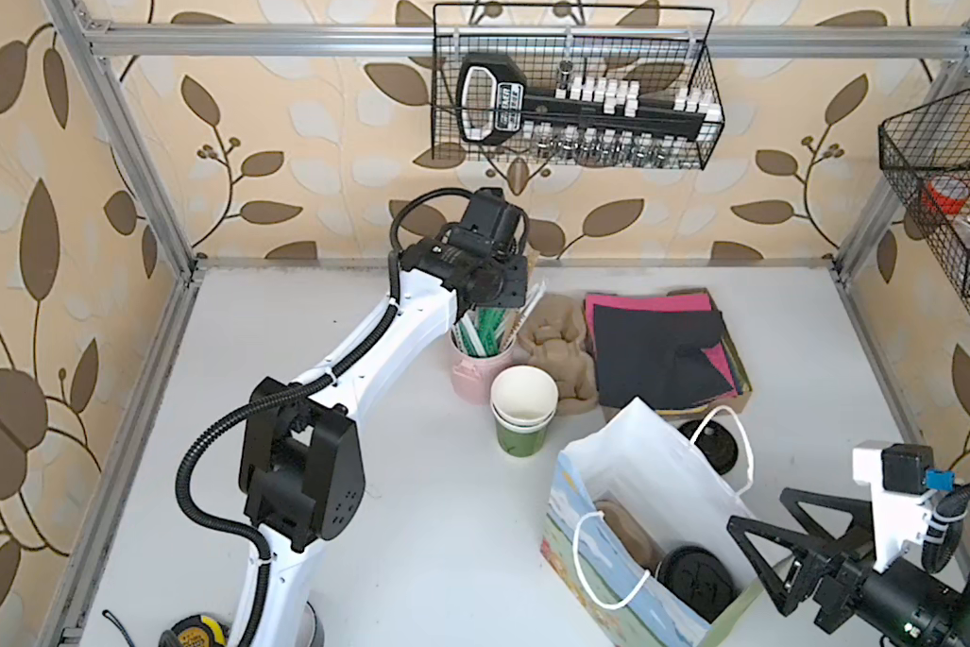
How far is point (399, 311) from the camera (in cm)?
63.4
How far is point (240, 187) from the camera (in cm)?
114.6
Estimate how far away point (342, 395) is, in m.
0.571
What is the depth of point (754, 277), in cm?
123.0
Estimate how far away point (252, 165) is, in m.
1.111
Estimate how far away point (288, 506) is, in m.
0.595
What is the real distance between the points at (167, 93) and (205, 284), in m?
0.332
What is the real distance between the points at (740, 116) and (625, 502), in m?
0.600
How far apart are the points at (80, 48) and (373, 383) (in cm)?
70.4
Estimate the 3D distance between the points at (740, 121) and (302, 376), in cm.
79.4
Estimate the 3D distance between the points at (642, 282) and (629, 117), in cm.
43.4
